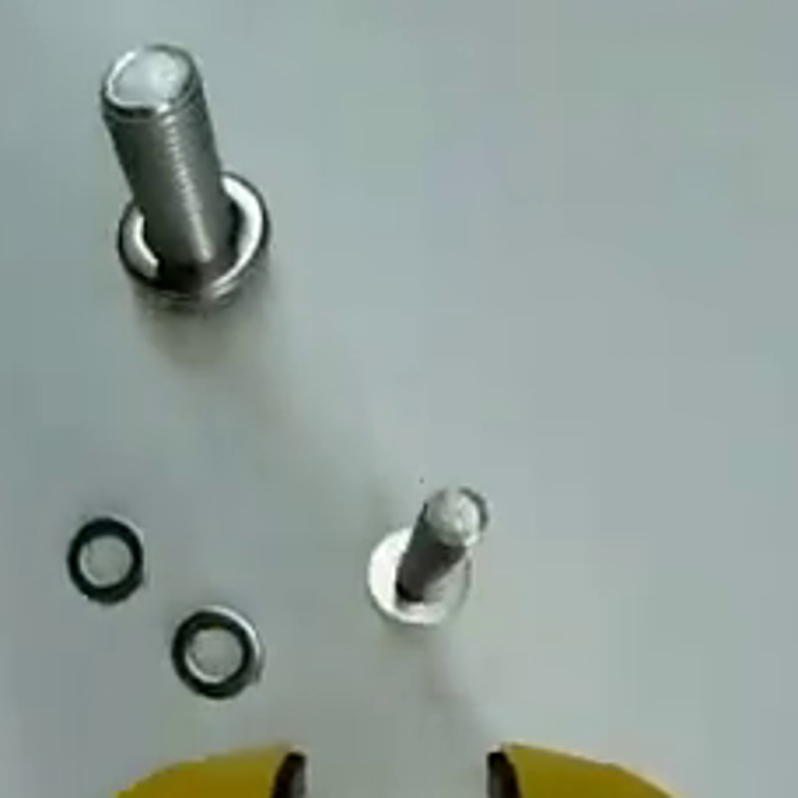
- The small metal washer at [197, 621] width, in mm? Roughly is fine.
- approximately 19 millimetres
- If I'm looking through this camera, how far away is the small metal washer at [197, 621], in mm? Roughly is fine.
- approximately 152 millimetres
